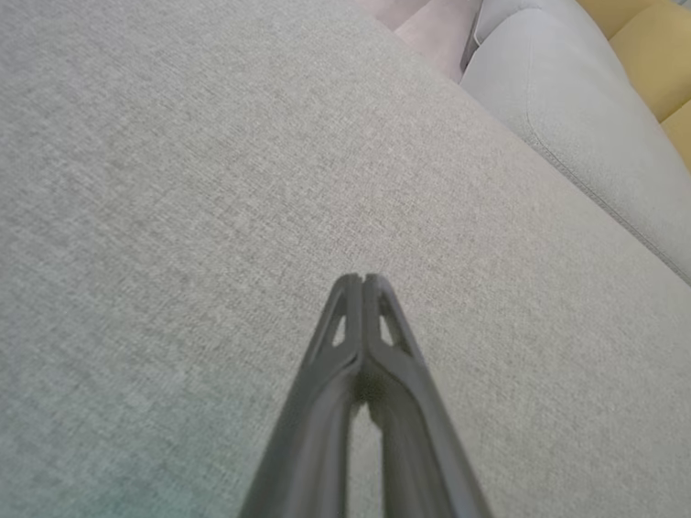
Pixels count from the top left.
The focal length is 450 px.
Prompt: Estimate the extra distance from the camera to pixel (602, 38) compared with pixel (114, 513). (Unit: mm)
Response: Approx. 1585 mm

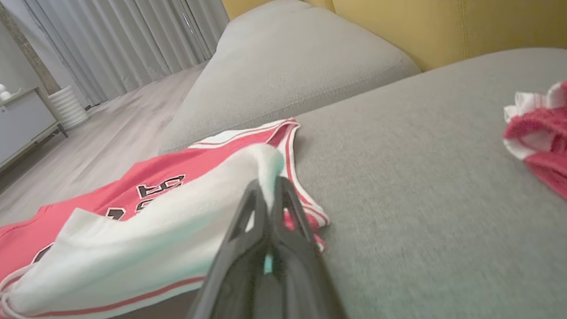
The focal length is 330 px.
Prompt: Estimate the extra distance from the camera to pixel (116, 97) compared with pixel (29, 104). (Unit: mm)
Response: Approx. 1158 mm

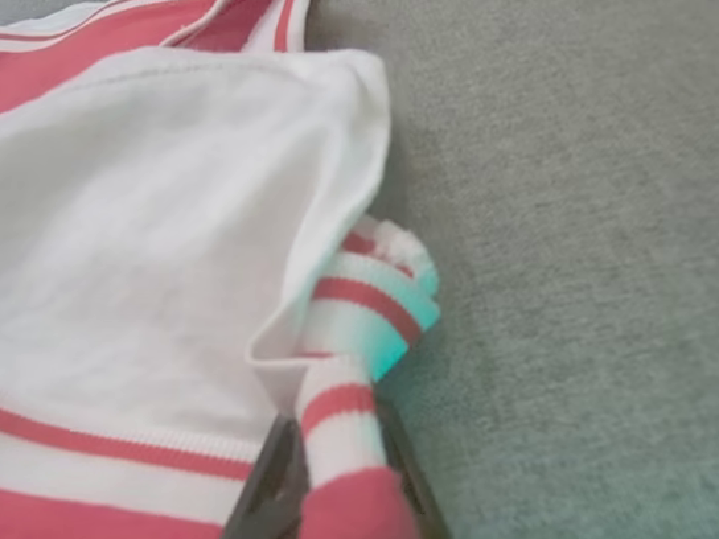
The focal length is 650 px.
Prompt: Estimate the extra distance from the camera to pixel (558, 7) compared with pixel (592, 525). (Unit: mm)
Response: Approx. 105 mm

